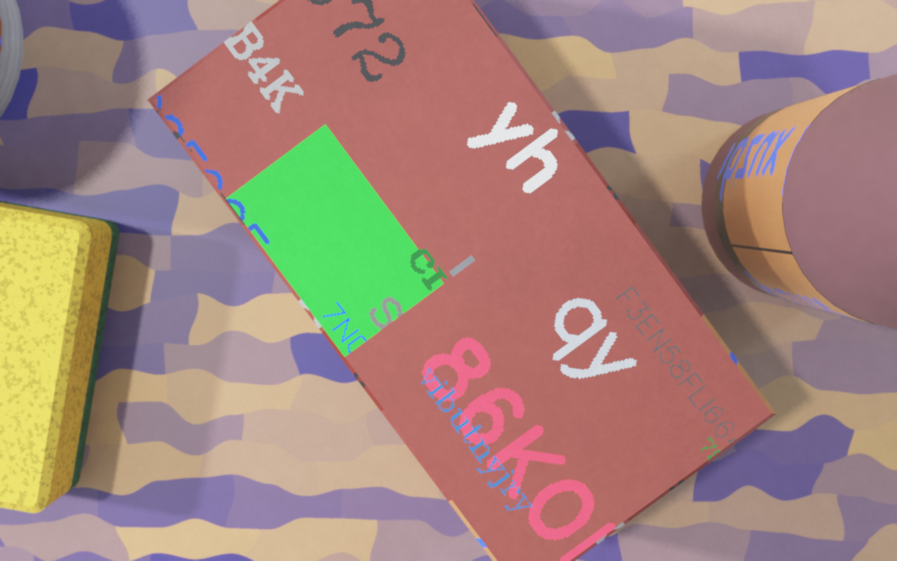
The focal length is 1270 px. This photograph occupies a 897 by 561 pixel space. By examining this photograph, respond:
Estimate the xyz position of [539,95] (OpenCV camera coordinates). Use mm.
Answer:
(17, -34, 232)

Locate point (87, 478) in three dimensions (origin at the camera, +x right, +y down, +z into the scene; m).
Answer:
(-0.089, 0.049, 0.311)

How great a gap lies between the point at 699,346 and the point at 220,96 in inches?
3.91

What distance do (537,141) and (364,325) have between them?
0.047 metres

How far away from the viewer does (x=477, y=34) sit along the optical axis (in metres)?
0.232

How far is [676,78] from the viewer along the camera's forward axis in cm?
30.6

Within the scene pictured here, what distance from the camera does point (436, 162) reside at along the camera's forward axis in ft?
0.764

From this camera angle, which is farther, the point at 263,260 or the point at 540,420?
the point at 263,260

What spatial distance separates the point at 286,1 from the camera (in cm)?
23.1

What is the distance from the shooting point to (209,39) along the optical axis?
305 mm

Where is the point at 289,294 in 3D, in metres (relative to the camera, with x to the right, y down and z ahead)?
(-0.039, 0.003, 0.309)

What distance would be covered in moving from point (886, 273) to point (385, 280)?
0.287 ft

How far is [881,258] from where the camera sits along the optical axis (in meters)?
0.206

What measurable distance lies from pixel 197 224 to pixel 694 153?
0.122 meters

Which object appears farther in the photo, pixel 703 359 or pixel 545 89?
pixel 545 89

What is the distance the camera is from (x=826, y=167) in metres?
0.216

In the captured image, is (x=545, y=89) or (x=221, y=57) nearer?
(x=221, y=57)

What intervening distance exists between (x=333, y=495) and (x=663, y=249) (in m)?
0.101

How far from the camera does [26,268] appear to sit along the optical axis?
0.281 metres

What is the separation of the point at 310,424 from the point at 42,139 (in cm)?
9.5

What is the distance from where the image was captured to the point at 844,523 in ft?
1.024
